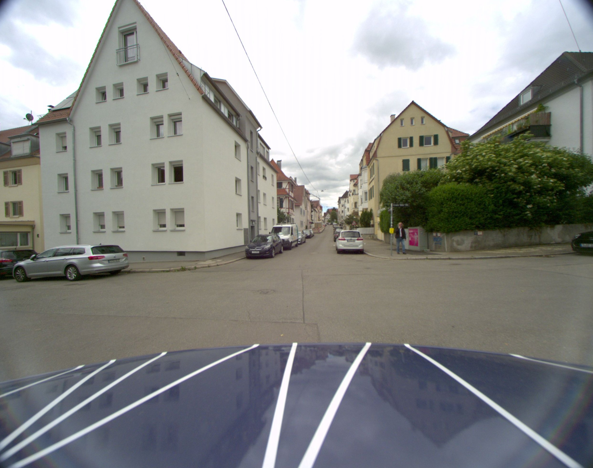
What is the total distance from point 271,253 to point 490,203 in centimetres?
1173

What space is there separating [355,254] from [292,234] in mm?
6544

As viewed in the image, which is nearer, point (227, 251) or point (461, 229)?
point (461, 229)

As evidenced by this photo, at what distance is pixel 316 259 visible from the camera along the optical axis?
41.6 feet

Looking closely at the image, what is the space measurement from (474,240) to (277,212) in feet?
70.1

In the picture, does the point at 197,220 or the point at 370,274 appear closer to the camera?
the point at 370,274

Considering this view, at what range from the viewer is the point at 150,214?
13.3m

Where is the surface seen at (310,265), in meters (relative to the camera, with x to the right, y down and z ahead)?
(0.65, 1.51, 10.30)

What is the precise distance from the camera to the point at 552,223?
11.7m

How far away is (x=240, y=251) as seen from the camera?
1734 cm

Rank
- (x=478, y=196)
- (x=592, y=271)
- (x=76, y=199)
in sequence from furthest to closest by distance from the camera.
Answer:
(x=76, y=199) > (x=478, y=196) > (x=592, y=271)

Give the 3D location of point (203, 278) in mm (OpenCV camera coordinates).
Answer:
(-3756, 1770, 8733)

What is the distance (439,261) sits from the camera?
9807 mm

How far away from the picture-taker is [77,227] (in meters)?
14.6

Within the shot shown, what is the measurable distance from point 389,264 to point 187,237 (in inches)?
432

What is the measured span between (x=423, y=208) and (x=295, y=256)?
27.4 feet

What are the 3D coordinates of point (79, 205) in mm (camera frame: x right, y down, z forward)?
(-14703, -1940, 14612)

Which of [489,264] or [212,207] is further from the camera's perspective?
[212,207]

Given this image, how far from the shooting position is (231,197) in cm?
1585

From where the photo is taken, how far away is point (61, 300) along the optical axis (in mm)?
6234

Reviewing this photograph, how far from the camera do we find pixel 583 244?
855 cm

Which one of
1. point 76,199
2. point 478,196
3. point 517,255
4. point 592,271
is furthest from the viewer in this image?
point 76,199

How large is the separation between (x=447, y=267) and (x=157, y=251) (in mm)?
15085
